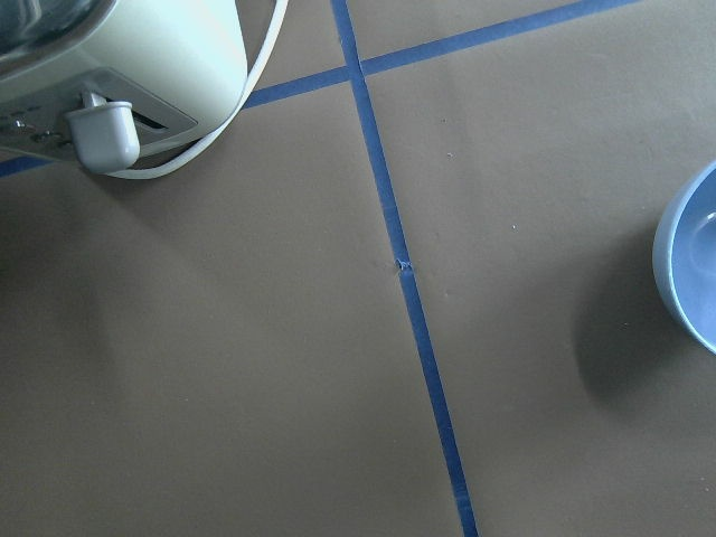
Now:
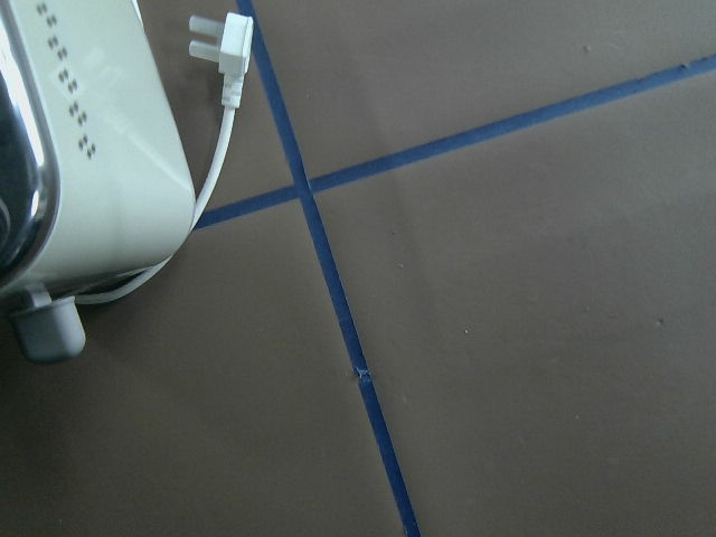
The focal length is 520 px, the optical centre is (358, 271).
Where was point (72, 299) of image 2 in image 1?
[129, 104]
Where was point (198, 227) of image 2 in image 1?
[246, 107]
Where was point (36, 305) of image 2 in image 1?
[94, 105]
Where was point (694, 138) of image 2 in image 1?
out of view
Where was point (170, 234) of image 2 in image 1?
[222, 92]
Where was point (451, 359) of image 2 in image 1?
[497, 255]
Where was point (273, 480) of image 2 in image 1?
[307, 371]
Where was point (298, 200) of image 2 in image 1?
[348, 82]
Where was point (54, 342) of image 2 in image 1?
[108, 144]
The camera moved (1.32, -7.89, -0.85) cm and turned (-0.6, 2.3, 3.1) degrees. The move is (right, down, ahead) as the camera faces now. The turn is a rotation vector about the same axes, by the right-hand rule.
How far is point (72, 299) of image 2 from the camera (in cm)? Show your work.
Match in image 1: (129, 104)
Lens distortion: small
Corrected for the turn = (129, 104) rotated by (0.6, -2.3, -3.1) degrees = (94, 108)
Shift in y = 108 − 299 = -191 px
Pixels from centre = 108 − 271 = -163 px
Depth = (focal length × move down − pixels from centre × move ahead) / shift = (520 × (-7.89) − (-163) × (-0.85)) / (-191) = (-4102.8 − 138.55) / (-191) = -4241.35 / (-191) = 22.2 cm
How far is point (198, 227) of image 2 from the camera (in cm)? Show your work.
Match in image 1: (246, 107)
Lens distortion: small
Corrected for the turn = (246, 107) rotated by (0.6, -2.3, -3.1) degrees = (215, 106)
Shift in y = 106 − 227 = -121 px
Pixels from centre = 106 − 271 = -165 px
Depth = (focal length × move down − pixels from centre × move ahead) / shift = (520 × (-7.89) − (-165) × (-0.85)) / (-121) = (-4102.8 − 140.25) / (-121) = -4243.05 / (-121) = 35.1 cm
